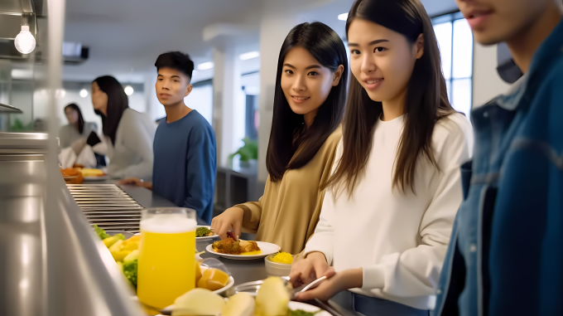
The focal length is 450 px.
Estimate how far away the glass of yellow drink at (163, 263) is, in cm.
69.3
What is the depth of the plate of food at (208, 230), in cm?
127.5
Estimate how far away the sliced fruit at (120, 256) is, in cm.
87.5
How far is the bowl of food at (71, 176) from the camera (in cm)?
233.0
